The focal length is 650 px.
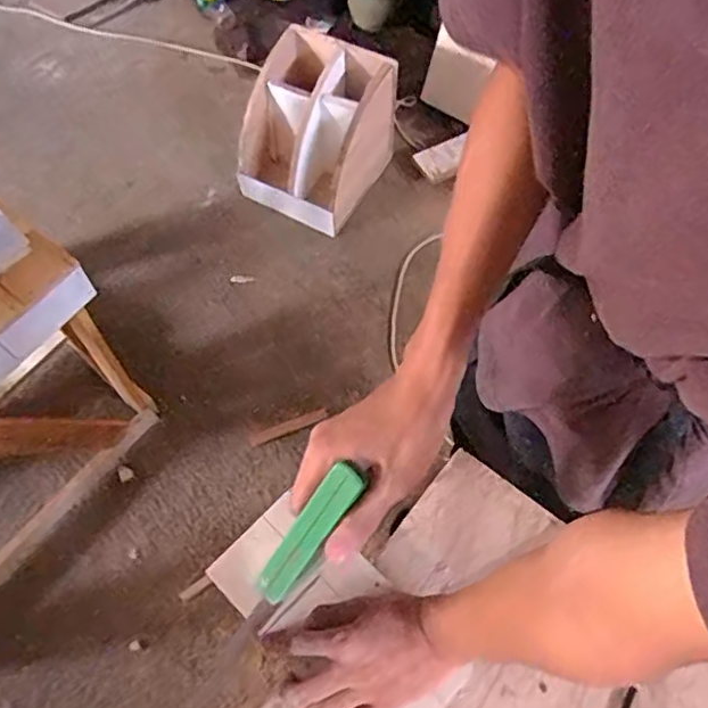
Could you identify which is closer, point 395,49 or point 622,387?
point 622,387

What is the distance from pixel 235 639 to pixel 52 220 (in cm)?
102.0

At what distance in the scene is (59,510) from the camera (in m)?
1.25

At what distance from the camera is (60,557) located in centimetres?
123.1

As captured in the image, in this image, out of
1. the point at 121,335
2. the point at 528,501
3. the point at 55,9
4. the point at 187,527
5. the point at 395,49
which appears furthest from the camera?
the point at 395,49

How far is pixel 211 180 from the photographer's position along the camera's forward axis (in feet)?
5.36

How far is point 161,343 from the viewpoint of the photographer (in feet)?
4.68

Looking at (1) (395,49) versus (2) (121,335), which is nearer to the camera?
(2) (121,335)

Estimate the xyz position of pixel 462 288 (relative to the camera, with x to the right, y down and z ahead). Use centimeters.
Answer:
(7.1, -4.3, 42.2)

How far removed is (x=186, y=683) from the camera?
3.754 feet

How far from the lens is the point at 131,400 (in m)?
1.35

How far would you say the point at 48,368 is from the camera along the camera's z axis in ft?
4.31

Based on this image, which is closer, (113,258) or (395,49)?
(113,258)

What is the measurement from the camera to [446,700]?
1.746 ft

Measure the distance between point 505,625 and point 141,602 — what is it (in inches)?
39.72

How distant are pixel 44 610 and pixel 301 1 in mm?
1701

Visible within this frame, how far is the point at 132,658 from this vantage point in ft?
3.83

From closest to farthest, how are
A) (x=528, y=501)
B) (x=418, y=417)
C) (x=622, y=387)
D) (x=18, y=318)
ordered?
(x=418, y=417), (x=622, y=387), (x=528, y=501), (x=18, y=318)

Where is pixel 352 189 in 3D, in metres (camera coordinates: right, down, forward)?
(-0.004, -0.408, 1.604)

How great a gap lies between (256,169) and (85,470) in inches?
31.16

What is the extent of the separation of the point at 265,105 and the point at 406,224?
44.0cm

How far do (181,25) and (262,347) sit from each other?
108.4 cm

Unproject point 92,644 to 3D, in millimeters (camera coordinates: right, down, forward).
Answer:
(-474, 528, 1176)
